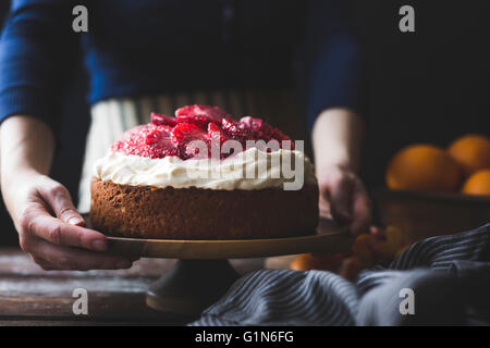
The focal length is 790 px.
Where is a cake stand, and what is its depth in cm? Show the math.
Pixel: (215, 265)
Opposite edges: (110, 250), (352, 239)
Apparent size = sqrt((352 - 110)^2 + (250 - 239)^2) = 242 px
True size: about 25.7 cm
Depth = focal length * true size / apparent size = 790 * 25.7 / 242 = 83.9 cm
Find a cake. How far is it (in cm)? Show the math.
Pixel: (204, 179)
Opposite edges: (93, 179), (315, 182)
Apparent size = sqrt((315 - 93)^2 + (182 - 179)^2) = 222 px
True size: about 23.5 cm
Depth = focal length * true size / apparent size = 790 * 23.5 / 222 = 83.6 cm
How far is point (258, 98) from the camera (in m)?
1.247
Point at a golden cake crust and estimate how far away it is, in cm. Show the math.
Pixel: (201, 211)
Opposite edges: (90, 209), (317, 213)
Apparent size = sqrt((317 - 90)^2 + (213 - 209)^2) = 227 px
True size: about 23.8 cm
Depth = focal length * true size / apparent size = 790 * 23.8 / 227 = 82.8 cm
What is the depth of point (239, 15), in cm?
122.1
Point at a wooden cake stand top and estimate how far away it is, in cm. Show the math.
Pixel: (236, 248)
Opposite edges: (112, 250), (352, 241)
Apparent size = sqrt((352 - 112)^2 + (250 - 241)^2) = 240 px
True size: about 23.4 cm
Depth = focal length * true size / apparent size = 790 * 23.4 / 240 = 77.0 cm
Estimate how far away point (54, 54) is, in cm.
109.6
